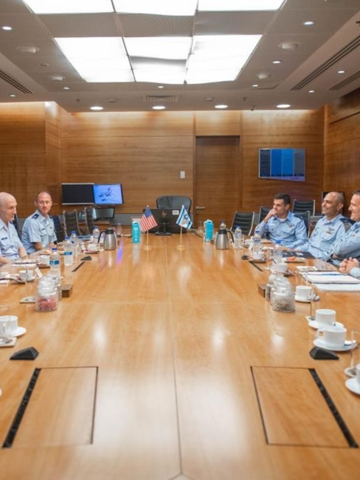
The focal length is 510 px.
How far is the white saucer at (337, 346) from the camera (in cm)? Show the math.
Opposite edges: (313, 343), (357, 347)
Actual span ≈ 16.3 cm
Span in the image = √((357 - 313)² + (347 - 343)²) = 44 px
Depth = focal length · actual span / span in the image = 510 · 16.3 / 44 = 188.9 cm
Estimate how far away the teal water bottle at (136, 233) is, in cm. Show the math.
Opposite edges: (136, 221), (136, 243)
Actual span ≈ 25.8 cm
Span in the image = 243 - 221 = 22 px
Depth = focal length · actual span / span in the image = 510 · 25.8 / 22 = 598.1 cm
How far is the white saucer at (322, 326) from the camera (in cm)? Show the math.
Opposite edges: (308, 325), (344, 325)
Actual span ≈ 15.3 cm
Span in the image = 344 - 308 = 36 px
Depth = focal length · actual span / span in the image = 510 · 15.3 / 36 = 216.8 cm
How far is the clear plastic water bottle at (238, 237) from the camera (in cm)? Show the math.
Opposite edges: (238, 227), (238, 248)
Actual span ≈ 22.0 cm
Span in the image = 248 - 227 = 21 px
Depth = focal length · actual span / span in the image = 510 · 22.0 / 21 = 534.3 cm
